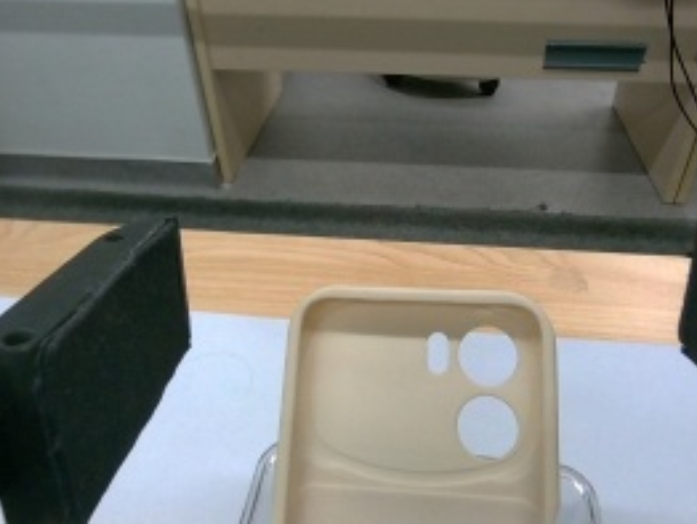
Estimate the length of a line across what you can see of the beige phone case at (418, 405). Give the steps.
True size ≈ 8.2 cm
Edges: (283, 405), (557, 405)
Apparent size = 557 - 283 = 274 px
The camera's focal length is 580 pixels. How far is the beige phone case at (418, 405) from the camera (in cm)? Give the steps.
Distance = focal length × true size / apparent size = 580 × 8.2 / 274 = 17.4 cm
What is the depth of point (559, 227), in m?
1.416
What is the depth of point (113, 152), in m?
1.539
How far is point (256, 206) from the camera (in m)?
1.500
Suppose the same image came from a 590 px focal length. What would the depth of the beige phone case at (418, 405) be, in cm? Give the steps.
Distance = focal length × true size / apparent size = 590 × 8.2 / 274 = 17.7 cm
